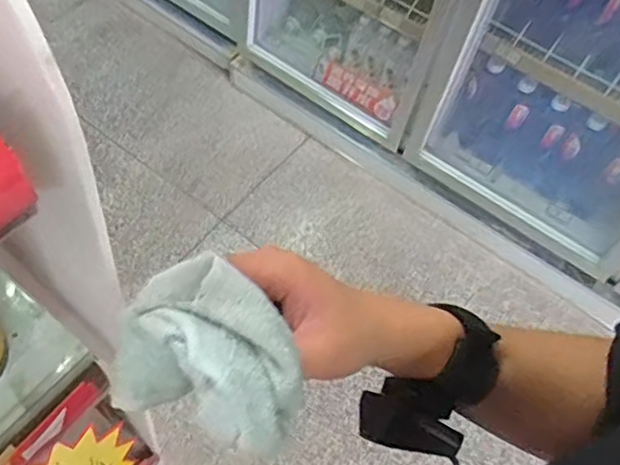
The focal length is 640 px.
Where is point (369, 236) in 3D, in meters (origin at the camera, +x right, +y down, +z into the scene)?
(0.163, 0.012, 1.819)

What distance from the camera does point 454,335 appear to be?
1.291ft

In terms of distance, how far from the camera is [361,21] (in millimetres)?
1741

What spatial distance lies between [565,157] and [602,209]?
0.533ft

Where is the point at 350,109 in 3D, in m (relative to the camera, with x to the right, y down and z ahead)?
(0.113, -0.351, 1.836)

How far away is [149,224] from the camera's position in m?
1.85

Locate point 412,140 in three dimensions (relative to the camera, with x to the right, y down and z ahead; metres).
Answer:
(0.277, -0.254, 1.784)

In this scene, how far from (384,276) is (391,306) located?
140.5 centimetres

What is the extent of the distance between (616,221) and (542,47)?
467 mm

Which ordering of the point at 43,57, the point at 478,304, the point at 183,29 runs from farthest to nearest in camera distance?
the point at 183,29 → the point at 478,304 → the point at 43,57

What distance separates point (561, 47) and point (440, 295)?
0.70m

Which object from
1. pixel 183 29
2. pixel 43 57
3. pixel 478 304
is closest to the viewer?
pixel 43 57

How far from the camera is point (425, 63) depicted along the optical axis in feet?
5.46

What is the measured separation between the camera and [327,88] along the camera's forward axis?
6.017ft

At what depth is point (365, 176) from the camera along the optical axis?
1939 millimetres

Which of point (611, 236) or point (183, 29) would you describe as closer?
point (611, 236)

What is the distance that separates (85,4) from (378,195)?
4.500 ft

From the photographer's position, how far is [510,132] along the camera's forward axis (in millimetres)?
1660

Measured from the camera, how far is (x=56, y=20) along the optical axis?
2.44 metres

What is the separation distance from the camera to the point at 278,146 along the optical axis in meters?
1.94

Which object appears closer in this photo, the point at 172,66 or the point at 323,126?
the point at 323,126

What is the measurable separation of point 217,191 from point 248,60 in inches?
17.43
